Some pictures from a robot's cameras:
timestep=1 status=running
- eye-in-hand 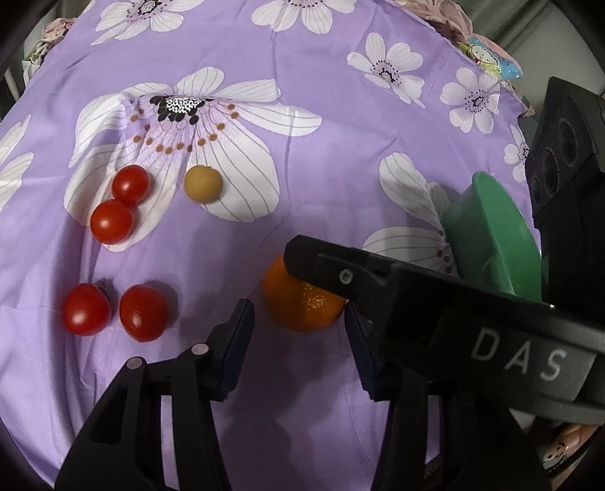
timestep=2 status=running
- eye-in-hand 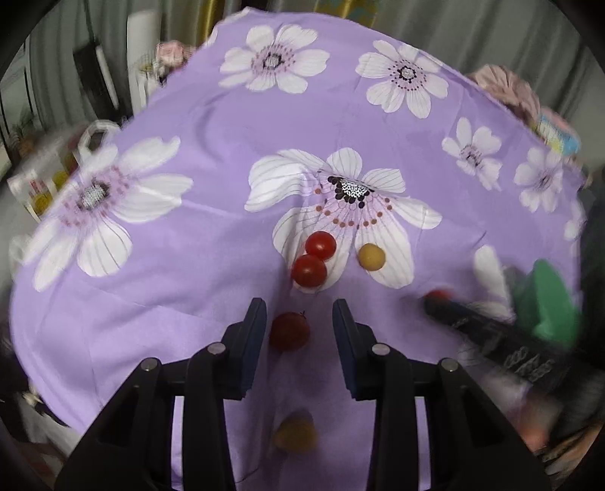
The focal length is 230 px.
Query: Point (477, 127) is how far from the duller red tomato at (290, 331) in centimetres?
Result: 67.9 cm
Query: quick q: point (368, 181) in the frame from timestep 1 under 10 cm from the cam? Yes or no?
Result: no
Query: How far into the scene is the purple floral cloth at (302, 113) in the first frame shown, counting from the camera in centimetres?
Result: 17.1 cm
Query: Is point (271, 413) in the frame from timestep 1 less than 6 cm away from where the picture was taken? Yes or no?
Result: no
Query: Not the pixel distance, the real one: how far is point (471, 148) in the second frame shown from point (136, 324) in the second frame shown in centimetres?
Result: 74.8 cm
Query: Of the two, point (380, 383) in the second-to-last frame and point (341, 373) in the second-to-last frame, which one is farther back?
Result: point (341, 373) in the second-to-last frame
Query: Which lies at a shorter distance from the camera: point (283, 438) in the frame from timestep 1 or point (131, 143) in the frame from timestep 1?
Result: point (283, 438) in the frame from timestep 1
